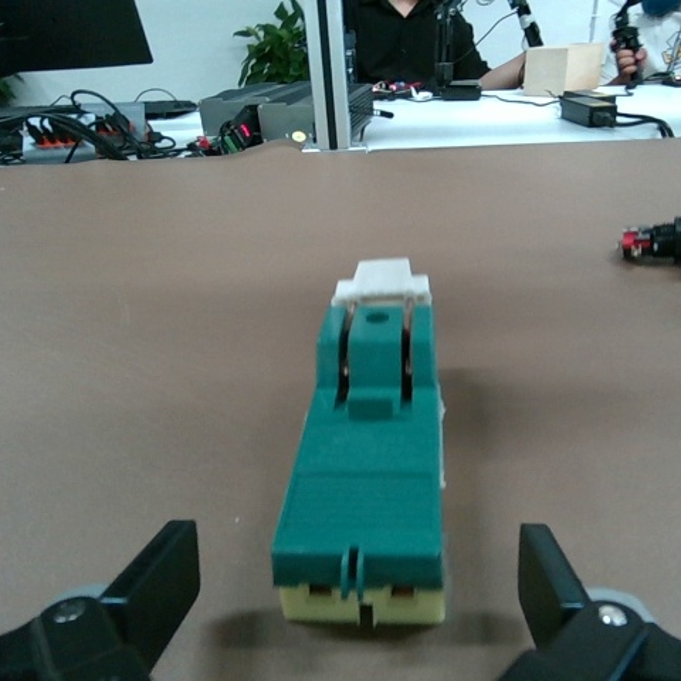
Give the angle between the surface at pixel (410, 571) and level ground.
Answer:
about 83°
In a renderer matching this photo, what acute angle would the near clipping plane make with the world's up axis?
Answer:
about 30°
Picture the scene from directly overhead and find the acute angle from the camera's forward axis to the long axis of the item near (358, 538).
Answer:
about 11°
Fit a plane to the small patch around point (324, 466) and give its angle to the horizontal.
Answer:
about 1°
